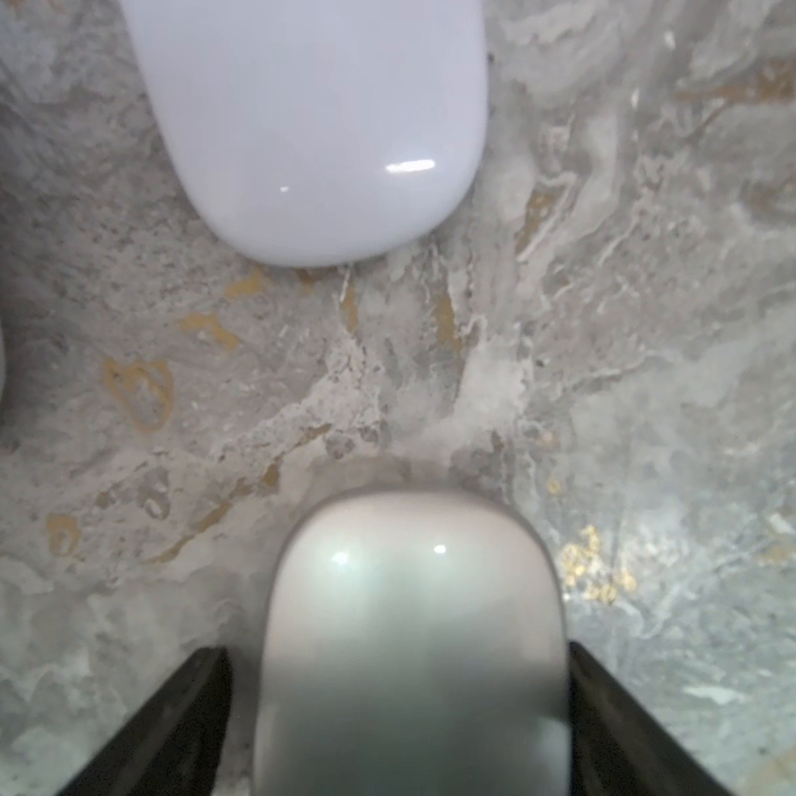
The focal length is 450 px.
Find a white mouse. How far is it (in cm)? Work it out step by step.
Pixel: (322, 103)
Edge pixels: (162, 133), (485, 133)
Size in the image = 485 - 162 = 323 px
Real size: about 5.6 cm
Distance from the camera = focal length * real size / size in the image = 450 * 5.6 / 323 = 7.8 cm
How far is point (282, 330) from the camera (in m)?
0.088
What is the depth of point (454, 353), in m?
0.090
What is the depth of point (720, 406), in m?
0.092
